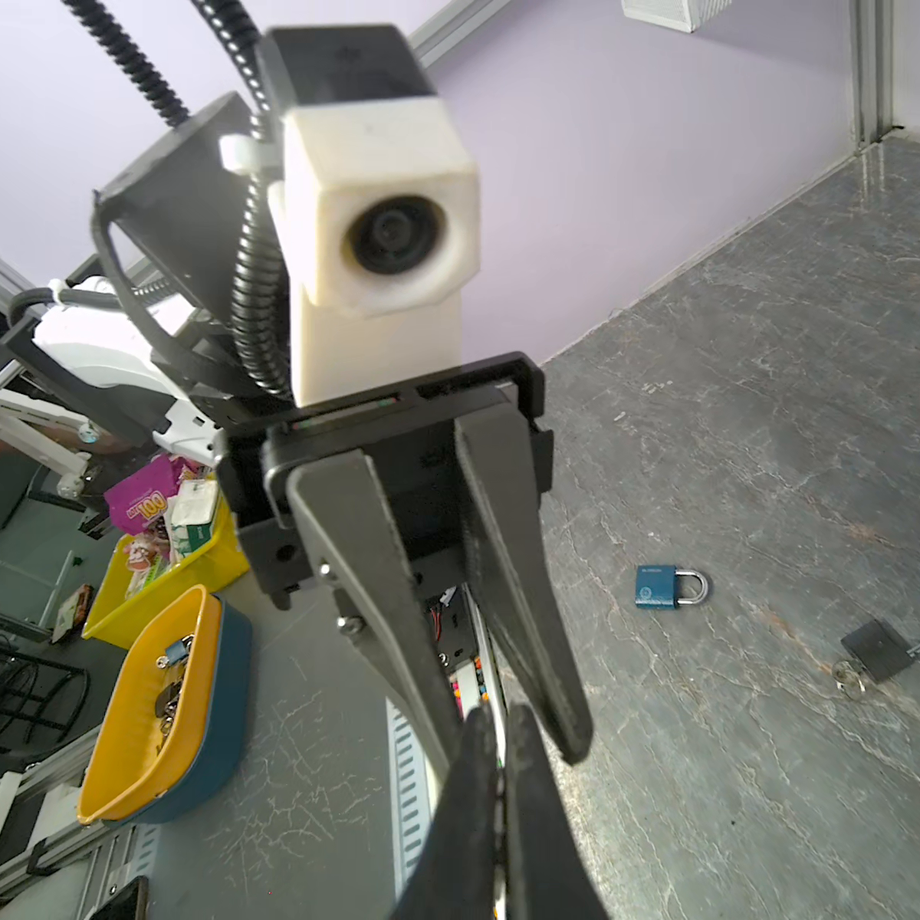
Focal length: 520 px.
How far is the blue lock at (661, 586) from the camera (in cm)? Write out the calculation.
Physical size ≈ 6.3 cm
Edges: (635, 586), (708, 586)
Apparent size = 708 − 635 = 73 px
Depth = focal length × physical size ÷ apparent size = 520 × 6.3 ÷ 73 = 44.9 cm
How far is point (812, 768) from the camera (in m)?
0.35
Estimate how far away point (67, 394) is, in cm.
36.7
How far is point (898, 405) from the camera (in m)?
0.47
